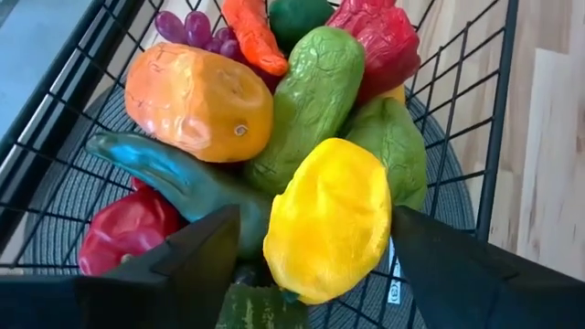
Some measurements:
What's the depth of the yellow pepper @ 329,219 in this frame? 109 mm from the camera.
From the camera, how far is the point at 196,22? Its depth is about 194 mm.
Please tell me the depth of the point at 273,165 as seen from the camera. 157 mm from the camera.
So which is further, the point at 543,115 or the point at 302,223? The point at 543,115 is deeper.
Work out how far the point at 331,77 is from the camera's viewpoint. Roughly 155 mm.
Depth estimate for the point at 533,177, please. The point at 533,177 sits about 261 mm away.
Can you tell how far the point at 392,232 is from the camera? 106 mm or so.
